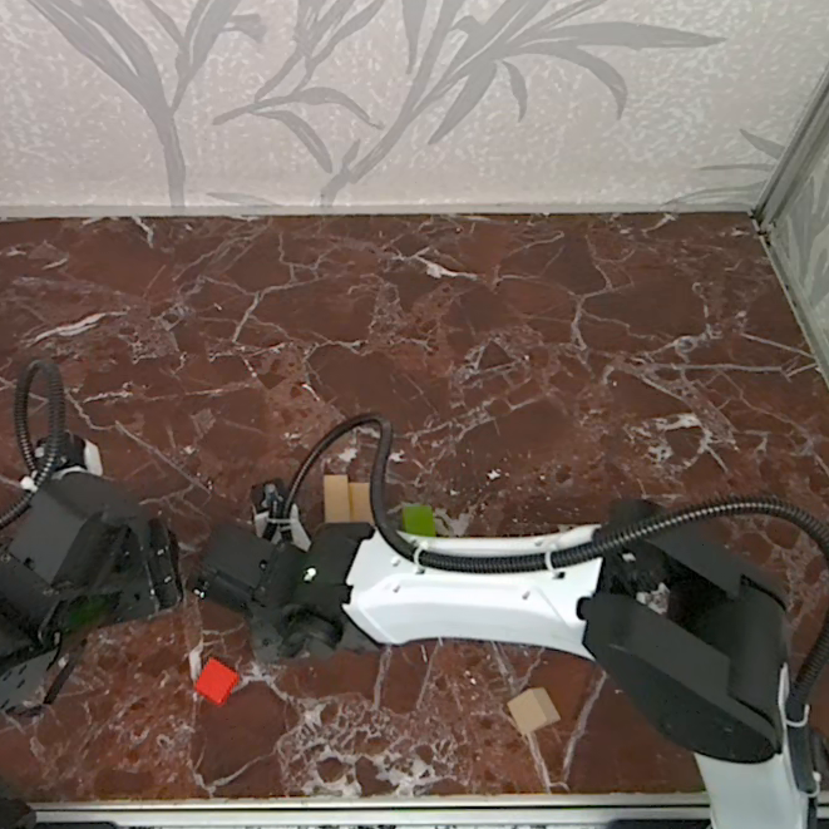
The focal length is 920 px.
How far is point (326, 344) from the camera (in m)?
1.105
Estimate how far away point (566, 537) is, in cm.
53.5
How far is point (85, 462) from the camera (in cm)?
71.8
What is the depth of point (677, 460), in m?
1.008
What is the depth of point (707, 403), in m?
1.055
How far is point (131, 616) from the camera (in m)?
0.683
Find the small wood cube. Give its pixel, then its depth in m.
(534, 710), 0.826 m
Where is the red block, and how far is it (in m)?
(216, 680), 0.849 m
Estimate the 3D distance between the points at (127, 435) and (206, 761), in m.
0.350
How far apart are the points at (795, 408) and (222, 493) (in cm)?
65.6
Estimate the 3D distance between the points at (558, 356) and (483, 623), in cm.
57.9
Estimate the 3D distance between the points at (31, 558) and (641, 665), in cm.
35.4
